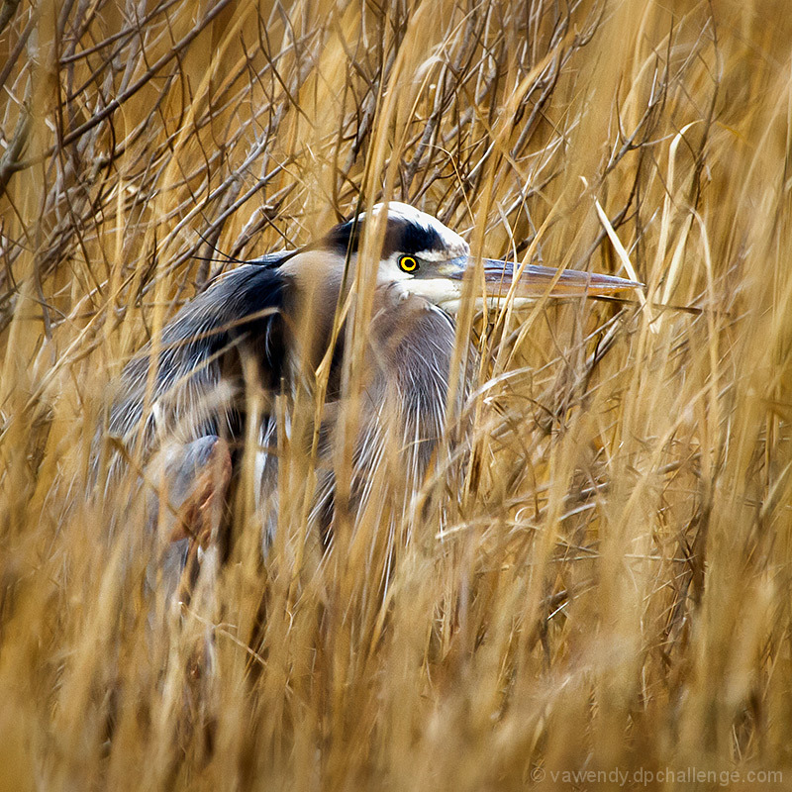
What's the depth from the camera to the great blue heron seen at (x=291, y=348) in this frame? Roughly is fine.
1.15 meters
